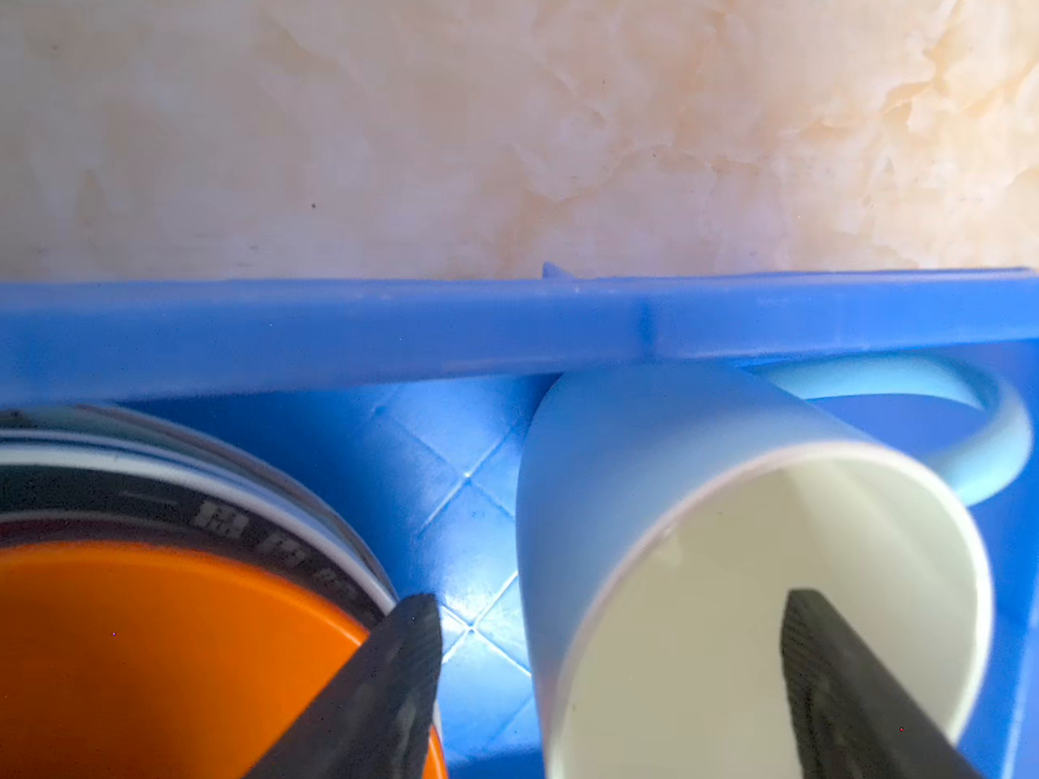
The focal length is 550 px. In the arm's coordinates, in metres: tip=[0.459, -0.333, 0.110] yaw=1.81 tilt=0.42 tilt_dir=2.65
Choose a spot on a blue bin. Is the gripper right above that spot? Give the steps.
Blue bin: pixel (350, 378)
Going straight down, the gripper lands at: (516, 443)
Offset right in the image: about -0.035 m
Offset up in the image: about 0.047 m
Image right, in the arm's axes = (cos(yaw), sin(yaw)) = (cos(1.81), sin(1.81)) = (-0.237, 0.972)
Image up, in the arm's axes = (-sin(yaw), cos(yaw)) = (-0.972, -0.237)
Move = offset right * image right + offset up * image up = -0.035 * (-0.237, 0.972) + 0.047 * (-0.972, -0.237) = (-0.037, -0.045) m
Goal = tip + move = (0.459, -0.333) + (-0.037, -0.045) = (0.422, -0.378) m
Distance to move = sqrt((-0.037)^2 + (-0.045)^2) = 0.058 m
Lined up (within 0.02 m)? 0.058 >= 0.02, so no
